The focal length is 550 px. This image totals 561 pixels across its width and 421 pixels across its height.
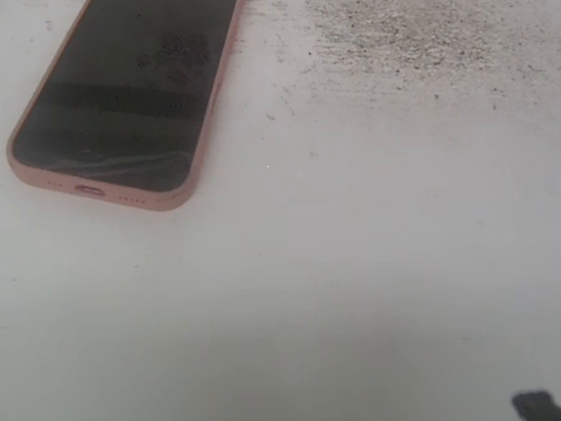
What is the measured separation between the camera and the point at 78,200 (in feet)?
0.69

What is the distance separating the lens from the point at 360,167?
239 mm

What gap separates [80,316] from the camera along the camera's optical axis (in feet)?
0.62

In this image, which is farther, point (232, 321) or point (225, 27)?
point (225, 27)

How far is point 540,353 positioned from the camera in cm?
20.8

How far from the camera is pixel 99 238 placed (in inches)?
8.01

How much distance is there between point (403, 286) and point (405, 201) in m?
0.04

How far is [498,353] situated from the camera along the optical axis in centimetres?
20.6

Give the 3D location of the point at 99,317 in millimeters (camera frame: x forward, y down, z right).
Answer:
(189, 32, -61)

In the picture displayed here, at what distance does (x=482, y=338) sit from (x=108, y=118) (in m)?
0.16

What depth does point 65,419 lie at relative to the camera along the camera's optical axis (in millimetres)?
172

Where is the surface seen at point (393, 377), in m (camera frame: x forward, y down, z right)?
(0.195, 0.049, 0.036)

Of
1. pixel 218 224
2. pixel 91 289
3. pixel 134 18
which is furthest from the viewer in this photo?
pixel 134 18

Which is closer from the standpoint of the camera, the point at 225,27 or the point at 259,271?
the point at 259,271

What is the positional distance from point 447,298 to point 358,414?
0.176 ft

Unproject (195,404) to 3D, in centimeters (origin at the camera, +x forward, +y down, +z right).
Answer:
(18.0, 5.4, -2.7)

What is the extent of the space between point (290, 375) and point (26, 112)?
141 millimetres

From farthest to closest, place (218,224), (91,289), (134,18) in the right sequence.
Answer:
1. (134,18)
2. (218,224)
3. (91,289)

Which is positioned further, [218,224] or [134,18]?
[134,18]

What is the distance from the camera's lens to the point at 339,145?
0.801 ft

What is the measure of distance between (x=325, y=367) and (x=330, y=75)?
13.3cm

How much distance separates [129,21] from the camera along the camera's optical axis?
0.843 ft

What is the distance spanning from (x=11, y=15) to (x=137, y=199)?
128 mm
